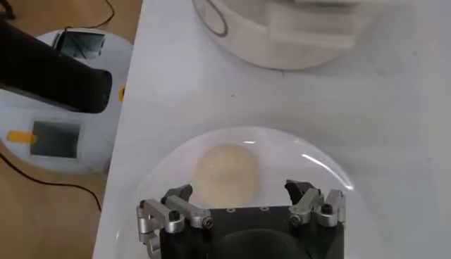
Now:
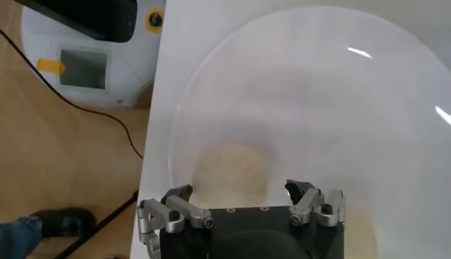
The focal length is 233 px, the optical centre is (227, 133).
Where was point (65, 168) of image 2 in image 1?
[27, 239]
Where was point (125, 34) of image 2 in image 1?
[98, 105]
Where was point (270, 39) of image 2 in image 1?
[205, 153]
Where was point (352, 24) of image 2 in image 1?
[273, 137]
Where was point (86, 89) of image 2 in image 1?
[56, 158]
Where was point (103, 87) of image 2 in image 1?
[74, 156]
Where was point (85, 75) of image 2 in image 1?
[57, 145]
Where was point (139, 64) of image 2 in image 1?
[111, 133]
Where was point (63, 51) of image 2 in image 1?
[36, 122]
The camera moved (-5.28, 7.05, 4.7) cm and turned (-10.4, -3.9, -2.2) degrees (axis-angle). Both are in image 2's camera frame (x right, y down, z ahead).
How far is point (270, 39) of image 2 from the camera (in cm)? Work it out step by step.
Match in image 1: (205, 153)
Lens distortion: small
Without the rotation = (205, 153) rotated by (10.4, 3.9, 2.2) degrees = (221, 110)
Shift in y = 110 − 39 = 71 px
Pixels from centre = 110 − 133 = -23 px
Depth = (focal length × move down − pixels from centre × move ahead) ÷ shift = (233 × 7.05 − (-23) × 4.7) ÷ 71 = (1642.65 − (-108.1)) ÷ 71 = 1750.75 ÷ 71 = 24.7 cm
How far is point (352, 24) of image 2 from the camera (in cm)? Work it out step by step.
Match in image 1: (273, 137)
Lens distortion: small
Without the rotation = (273, 137) rotated by (10.4, 3.9, 2.2) degrees = (291, 96)
Shift in y = 96 − 24 = 72 px
Pixels from centre = 96 − 133 = -37 px
Depth = (focal length × move down − pixels from centre × move ahead) ÷ shift = (233 × 7.05 − (-37) × 4.7) ÷ 72 = (1642.65 − (-173.9)) ÷ 72 = 1816.55 ÷ 72 = 25.2 cm
